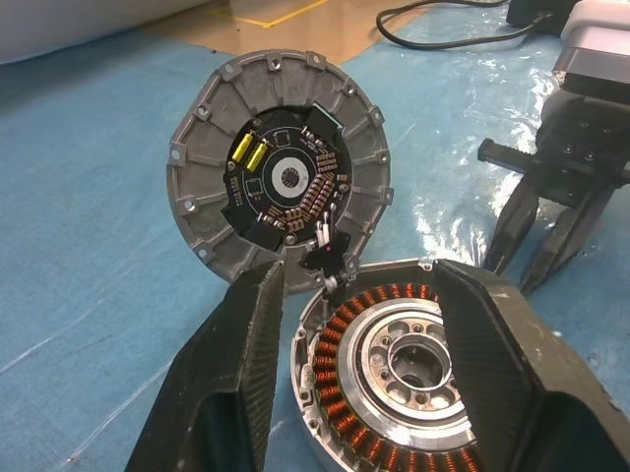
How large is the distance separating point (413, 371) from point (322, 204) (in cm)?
7.6

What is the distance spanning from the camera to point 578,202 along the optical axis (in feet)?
0.666

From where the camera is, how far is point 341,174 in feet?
0.530

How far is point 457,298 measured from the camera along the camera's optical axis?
0.289ft

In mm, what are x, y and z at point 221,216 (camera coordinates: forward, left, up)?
(138, 33, 9)

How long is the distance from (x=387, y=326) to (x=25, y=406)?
15.6 cm

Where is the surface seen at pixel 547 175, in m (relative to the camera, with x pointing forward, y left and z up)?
(0.211, -0.128, 0.038)

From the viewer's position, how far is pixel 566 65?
16.0cm

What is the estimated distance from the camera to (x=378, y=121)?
0.160 m

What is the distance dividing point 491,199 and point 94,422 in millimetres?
253

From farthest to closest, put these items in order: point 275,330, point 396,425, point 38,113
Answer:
1. point 38,113
2. point 396,425
3. point 275,330

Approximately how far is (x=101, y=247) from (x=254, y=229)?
0.130 meters

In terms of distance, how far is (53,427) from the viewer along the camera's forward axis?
15.6 cm

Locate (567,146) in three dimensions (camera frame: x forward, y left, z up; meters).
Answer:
(0.199, -0.131, 0.051)

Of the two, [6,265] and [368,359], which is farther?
[6,265]

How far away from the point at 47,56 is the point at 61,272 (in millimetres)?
404

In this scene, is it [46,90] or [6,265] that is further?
[46,90]

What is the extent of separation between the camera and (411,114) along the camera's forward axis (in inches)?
13.54

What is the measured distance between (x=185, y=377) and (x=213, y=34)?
0.559 metres

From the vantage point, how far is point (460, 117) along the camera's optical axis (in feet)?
1.118

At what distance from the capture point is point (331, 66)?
0.143 m

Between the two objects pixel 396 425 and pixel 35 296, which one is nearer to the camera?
pixel 396 425

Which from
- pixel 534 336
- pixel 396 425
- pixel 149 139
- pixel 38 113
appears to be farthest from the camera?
pixel 38 113
